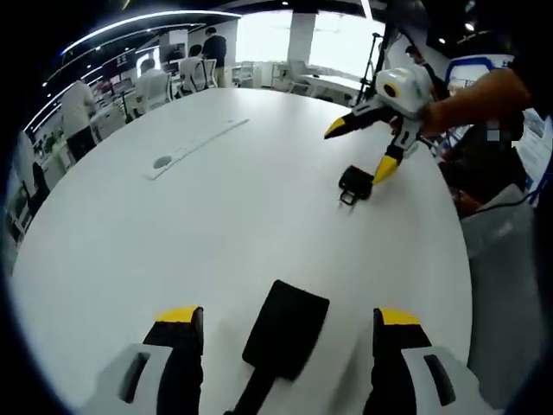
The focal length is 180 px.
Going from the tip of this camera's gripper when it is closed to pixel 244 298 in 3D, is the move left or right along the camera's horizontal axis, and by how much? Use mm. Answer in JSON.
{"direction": "left", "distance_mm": 42}

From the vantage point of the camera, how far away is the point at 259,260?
18.7cm

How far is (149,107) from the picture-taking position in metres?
1.429

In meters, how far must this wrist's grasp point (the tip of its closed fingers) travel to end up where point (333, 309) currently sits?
0.069

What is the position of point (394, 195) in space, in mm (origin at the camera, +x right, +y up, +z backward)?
(198, 48, -290)

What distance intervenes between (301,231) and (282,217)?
0.029m

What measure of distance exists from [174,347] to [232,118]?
523mm

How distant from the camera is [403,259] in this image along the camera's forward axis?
206 millimetres

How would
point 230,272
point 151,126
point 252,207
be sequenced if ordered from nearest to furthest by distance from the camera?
point 230,272
point 252,207
point 151,126

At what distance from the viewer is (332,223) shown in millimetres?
230

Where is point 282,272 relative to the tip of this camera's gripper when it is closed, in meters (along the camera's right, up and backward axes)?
(-0.007, 0.007, -0.066)

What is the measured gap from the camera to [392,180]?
32.4 cm

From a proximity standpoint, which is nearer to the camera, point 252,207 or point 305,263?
point 305,263

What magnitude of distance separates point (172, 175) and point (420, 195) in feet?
1.577

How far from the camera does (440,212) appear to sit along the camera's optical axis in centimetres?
29.0

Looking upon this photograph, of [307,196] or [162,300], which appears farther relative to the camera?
[307,196]

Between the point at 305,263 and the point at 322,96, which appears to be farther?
the point at 322,96

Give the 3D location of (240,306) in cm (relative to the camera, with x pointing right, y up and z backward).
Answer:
(-4.2, -7.8, -15.4)

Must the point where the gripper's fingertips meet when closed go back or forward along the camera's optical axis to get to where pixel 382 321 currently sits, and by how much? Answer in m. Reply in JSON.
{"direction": "back", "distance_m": 0.033}

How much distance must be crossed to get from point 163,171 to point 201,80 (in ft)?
8.802

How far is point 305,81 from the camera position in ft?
6.413

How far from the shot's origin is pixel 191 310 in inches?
3.39

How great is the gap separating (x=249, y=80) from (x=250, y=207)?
4.569 metres

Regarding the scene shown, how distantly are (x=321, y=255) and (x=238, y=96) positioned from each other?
2.478ft

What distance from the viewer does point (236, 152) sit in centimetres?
31.3

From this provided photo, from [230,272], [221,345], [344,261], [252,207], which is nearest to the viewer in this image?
[221,345]

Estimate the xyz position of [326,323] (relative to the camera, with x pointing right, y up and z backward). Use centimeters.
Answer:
(3.8, -9.6, -15.2)
